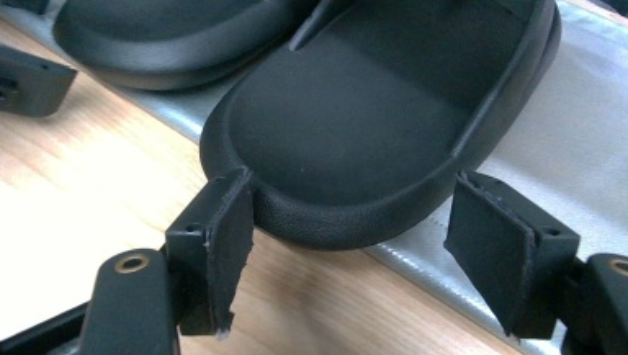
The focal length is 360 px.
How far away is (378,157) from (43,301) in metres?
0.119

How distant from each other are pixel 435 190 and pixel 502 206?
0.026 meters

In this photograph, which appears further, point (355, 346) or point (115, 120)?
point (115, 120)

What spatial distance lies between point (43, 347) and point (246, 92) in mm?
105

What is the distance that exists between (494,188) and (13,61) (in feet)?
0.508

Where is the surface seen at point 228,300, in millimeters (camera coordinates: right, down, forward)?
(-18, 26, 76)

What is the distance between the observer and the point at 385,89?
0.156 m

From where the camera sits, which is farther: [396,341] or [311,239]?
[396,341]

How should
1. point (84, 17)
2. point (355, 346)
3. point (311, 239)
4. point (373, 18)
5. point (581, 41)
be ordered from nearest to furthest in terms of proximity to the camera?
point (311, 239), point (355, 346), point (84, 17), point (373, 18), point (581, 41)

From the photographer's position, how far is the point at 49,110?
0.140m

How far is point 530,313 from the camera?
0.229 feet

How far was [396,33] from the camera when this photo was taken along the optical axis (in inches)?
6.82

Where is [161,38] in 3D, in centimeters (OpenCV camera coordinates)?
(-5.9, -5.4, 13.8)

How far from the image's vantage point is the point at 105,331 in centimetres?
5.0

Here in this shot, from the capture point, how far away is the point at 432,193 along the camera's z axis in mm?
100

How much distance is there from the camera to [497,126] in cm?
12.0

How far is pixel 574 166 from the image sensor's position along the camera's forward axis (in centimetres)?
18.0

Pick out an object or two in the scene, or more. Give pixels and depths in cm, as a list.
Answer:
- grey rack shelf [560,148]: 18.6 cm
